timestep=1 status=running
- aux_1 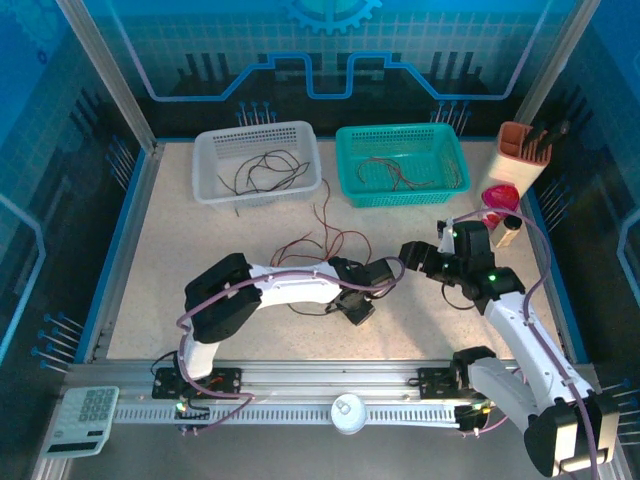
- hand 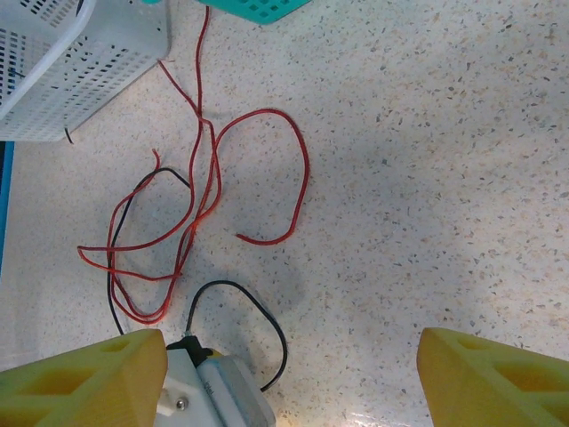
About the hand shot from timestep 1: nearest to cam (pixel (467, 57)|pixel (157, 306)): Pixel (467, 57)
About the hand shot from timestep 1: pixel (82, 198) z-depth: 47 centimetres
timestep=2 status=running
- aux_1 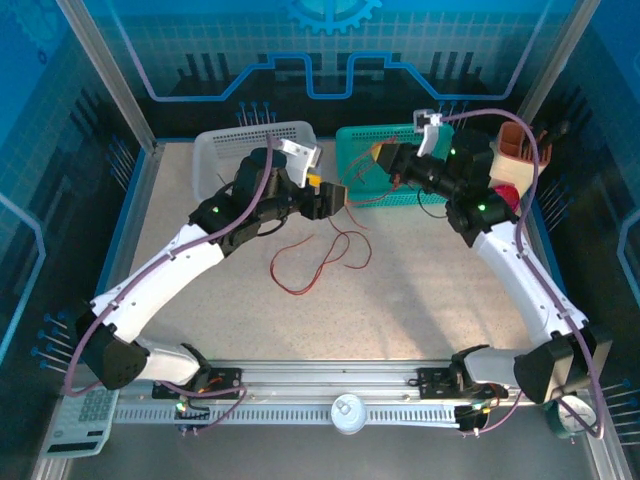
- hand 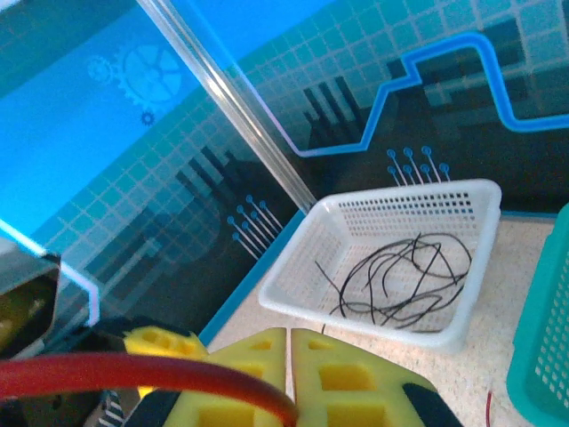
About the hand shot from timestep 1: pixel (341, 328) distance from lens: 24 centimetres
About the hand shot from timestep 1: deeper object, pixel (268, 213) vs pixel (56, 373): Pixel (268, 213)
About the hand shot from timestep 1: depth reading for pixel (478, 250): 19 centimetres
